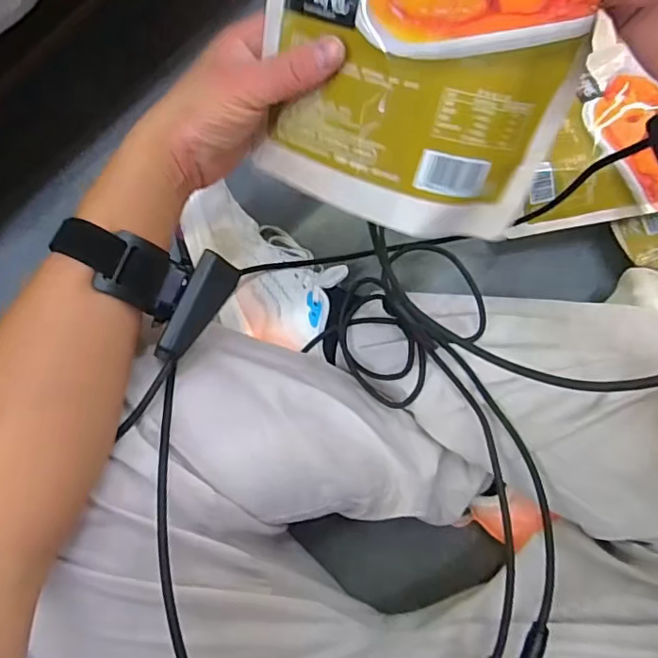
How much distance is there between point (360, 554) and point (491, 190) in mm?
383

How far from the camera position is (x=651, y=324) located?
42.1cm

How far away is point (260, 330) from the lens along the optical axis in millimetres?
480

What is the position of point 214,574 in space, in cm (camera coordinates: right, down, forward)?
(-7.9, 16.3, 36.8)

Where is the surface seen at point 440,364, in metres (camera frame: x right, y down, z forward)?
(0.082, 0.026, 0.427)

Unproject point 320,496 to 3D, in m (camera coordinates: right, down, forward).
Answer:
(-0.010, 0.120, 0.401)

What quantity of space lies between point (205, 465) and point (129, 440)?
53mm

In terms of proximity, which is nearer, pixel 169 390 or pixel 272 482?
pixel 169 390

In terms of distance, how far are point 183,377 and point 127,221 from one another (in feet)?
0.360

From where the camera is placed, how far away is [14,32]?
41.5 centimetres

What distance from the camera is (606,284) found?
0.553 metres

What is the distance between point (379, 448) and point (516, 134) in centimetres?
23.9

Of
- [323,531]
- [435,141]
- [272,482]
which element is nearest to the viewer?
[435,141]

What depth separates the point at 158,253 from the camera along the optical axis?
295 millimetres

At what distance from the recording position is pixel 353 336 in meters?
0.474

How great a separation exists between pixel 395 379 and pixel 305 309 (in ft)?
0.329

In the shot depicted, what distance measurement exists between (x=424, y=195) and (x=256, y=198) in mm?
290

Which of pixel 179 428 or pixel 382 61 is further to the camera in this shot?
pixel 179 428

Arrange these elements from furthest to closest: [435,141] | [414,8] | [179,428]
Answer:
[179,428] → [435,141] → [414,8]

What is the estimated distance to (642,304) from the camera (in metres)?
0.465

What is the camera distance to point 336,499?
0.409 m

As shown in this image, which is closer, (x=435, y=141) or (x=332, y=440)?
(x=435, y=141)

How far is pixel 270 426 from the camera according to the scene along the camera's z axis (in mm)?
369
